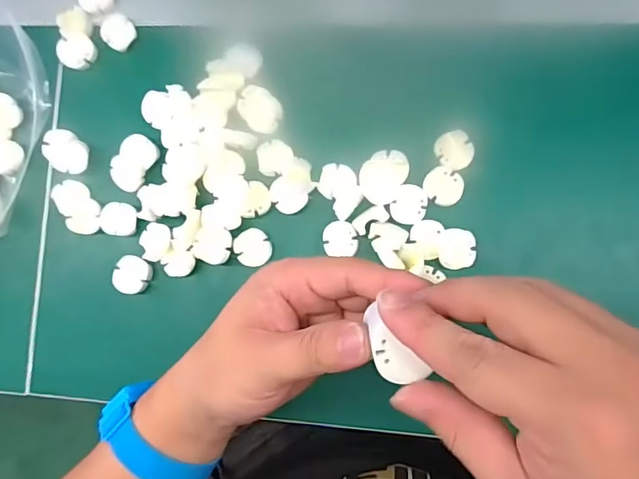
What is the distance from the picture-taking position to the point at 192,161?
0.360m

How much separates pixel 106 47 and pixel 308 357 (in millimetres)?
313

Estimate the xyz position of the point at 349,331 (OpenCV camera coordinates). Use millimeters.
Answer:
(13, 40, 214)

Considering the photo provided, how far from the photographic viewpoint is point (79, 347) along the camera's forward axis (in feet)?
1.306

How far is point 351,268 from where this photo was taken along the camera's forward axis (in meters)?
0.234

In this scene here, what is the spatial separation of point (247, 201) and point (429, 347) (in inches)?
8.47

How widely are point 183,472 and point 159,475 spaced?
0.045 ft

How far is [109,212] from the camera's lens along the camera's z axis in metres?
0.381

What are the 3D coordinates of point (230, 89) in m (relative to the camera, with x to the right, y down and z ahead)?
(-0.068, -0.114, 0.373)

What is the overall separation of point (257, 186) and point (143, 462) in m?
0.190

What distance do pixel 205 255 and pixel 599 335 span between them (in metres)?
0.266

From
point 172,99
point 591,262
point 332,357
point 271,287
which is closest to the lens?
point 332,357

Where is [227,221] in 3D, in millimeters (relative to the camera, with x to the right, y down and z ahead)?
(-66, -13, 357)

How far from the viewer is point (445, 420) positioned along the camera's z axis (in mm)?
189

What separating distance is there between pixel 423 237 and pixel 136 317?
0.761 ft

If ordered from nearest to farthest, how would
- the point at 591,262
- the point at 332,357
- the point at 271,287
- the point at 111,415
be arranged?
the point at 332,357
the point at 271,287
the point at 111,415
the point at 591,262

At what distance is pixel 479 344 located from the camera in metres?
0.168

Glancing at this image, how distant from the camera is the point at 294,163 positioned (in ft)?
1.177

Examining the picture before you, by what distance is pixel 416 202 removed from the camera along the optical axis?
0.342 metres

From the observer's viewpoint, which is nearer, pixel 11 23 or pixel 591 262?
pixel 591 262

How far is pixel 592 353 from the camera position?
0.511 ft

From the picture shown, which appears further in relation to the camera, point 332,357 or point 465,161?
point 465,161

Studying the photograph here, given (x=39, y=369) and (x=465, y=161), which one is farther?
(x=39, y=369)
